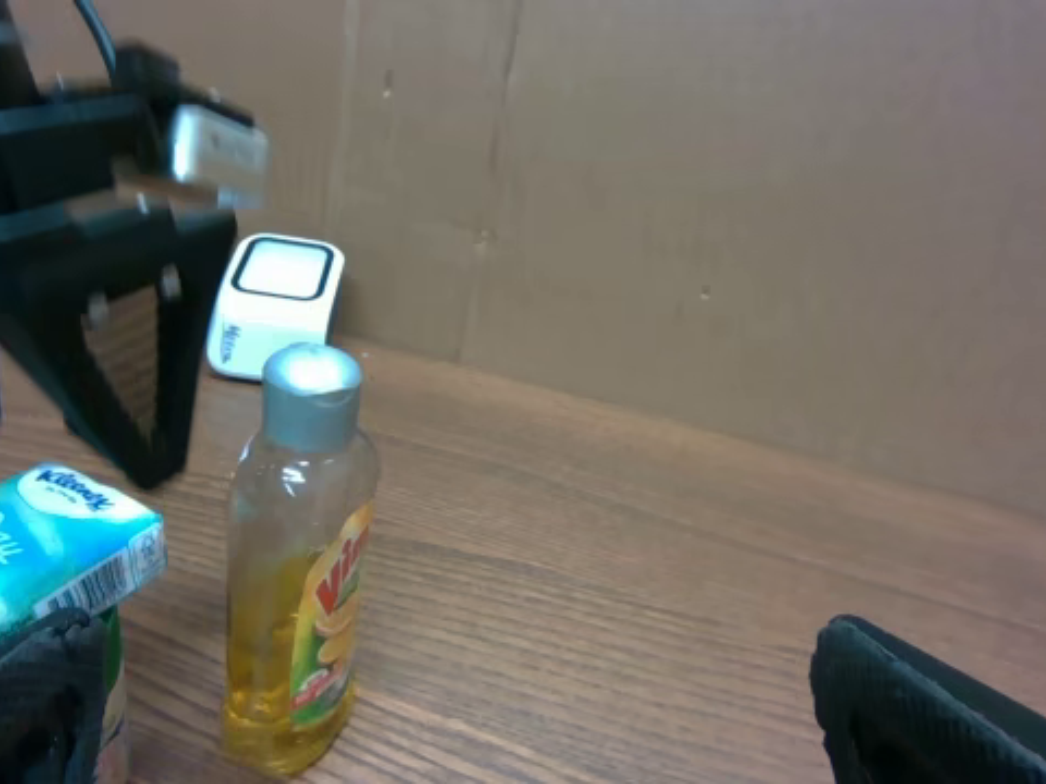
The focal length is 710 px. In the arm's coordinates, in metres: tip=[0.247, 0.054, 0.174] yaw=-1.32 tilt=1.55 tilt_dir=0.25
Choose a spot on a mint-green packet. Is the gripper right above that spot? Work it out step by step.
Mint-green packet: pixel (42, 545)
Spot straight below the gripper: below the picture
Gap right in the picture ~ -0.100 m
Gap up in the picture ~ 0.069 m
Picture right, in the arm's axes = (cos(yaw), sin(yaw)) = (cos(-1.32), sin(-1.32)) = (0.248, -0.969)
Picture up, in the arm's axes = (-sin(yaw), cos(yaw)) = (0.969, 0.248)
Move = gap right * picture right + gap up * picture up = -0.100 * (0.248, -0.969) + 0.069 * (0.969, 0.248) = (0.042, 0.114) m
New position = tip + move = (0.247, 0.054) + (0.042, 0.114) = (0.289, 0.168) m
Distance to move = sqrt(0.042**2 + 0.114**2) = 0.121 m
Lined up (within 0.02 m)? 0.121 >= 0.02, so no
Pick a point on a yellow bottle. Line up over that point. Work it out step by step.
Yellow bottle: pixel (310, 464)
Spot straight below the gripper: below the picture
Gap right in the picture ~ -0.044 m
Gap up in the picture ~ 0.120 m
Picture right, in the arm's axes = (cos(yaw), sin(yaw)) = (cos(-1.32), sin(-1.32)) = (0.248, -0.969)
Picture up, in the arm's axes = (-sin(yaw), cos(yaw)) = (0.969, 0.248)
Move = gap right * picture right + gap up * picture up = -0.044 * (0.248, -0.969) + 0.120 * (0.969, 0.248) = (0.105, 0.072) m
New position = tip + move = (0.247, 0.054) + (0.105, 0.072) = (0.352, 0.126) m
Distance to move = sqrt(0.105**2 + 0.072**2) = 0.127 m
Lined up already (within 0.02 m)? 0.127 >= 0.02, so no
